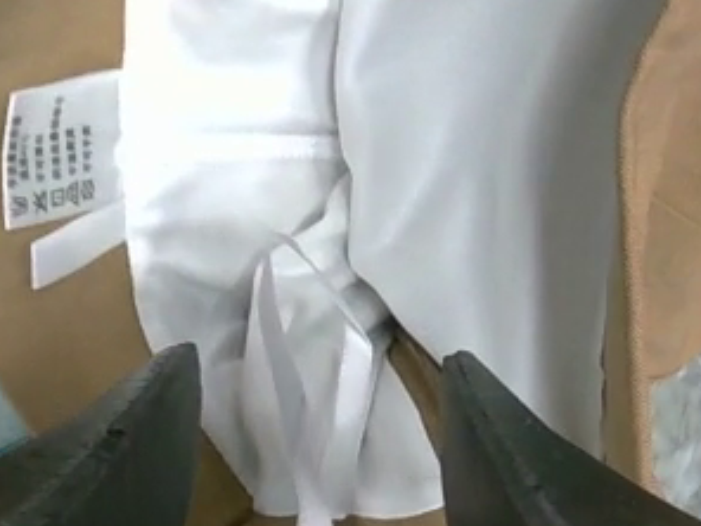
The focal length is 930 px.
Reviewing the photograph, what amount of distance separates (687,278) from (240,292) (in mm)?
107

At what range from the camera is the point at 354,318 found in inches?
7.99

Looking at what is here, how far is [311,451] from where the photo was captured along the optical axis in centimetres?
18.1

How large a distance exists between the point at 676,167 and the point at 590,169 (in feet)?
0.09

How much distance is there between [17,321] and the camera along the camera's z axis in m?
0.19

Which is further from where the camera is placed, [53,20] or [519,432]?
[53,20]

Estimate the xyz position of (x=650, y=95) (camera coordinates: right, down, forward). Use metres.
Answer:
(0.046, -0.026, 0.144)

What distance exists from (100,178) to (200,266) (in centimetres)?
3.0

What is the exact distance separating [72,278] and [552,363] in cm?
10.5

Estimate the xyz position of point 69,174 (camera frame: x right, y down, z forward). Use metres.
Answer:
(-0.060, -0.019, 0.200)

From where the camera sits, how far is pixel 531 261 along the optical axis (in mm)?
192

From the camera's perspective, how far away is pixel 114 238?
0.21 m

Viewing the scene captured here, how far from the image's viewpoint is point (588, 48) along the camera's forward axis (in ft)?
0.60

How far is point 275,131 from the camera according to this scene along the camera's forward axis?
0.21 metres

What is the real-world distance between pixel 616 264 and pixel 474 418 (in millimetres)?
50

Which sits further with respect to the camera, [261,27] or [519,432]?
[261,27]

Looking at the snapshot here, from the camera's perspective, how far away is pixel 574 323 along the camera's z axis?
0.604ft

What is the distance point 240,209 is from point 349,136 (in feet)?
0.10

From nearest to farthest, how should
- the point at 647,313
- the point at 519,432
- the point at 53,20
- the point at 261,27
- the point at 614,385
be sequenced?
1. the point at 519,432
2. the point at 614,385
3. the point at 53,20
4. the point at 261,27
5. the point at 647,313

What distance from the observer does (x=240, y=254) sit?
0.21 metres

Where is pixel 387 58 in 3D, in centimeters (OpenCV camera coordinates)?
(0.8, -4.5, 20.3)

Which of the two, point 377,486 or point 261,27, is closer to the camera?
point 377,486

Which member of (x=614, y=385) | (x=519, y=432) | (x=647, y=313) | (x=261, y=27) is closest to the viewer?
(x=519, y=432)
